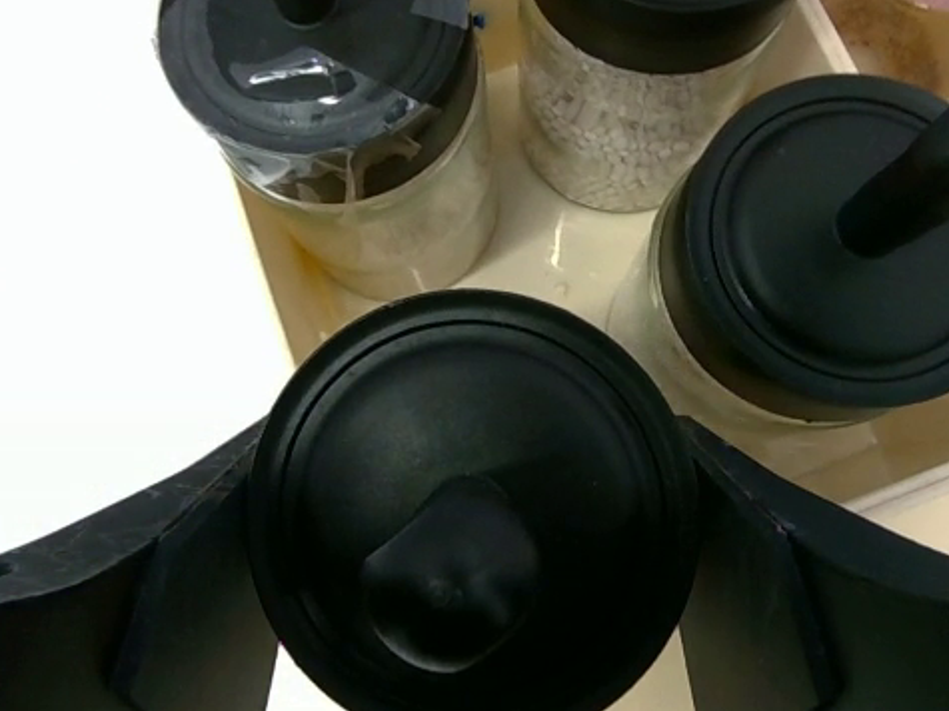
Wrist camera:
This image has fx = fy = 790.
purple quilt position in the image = Purple quilt not found.
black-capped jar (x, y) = (470,444)
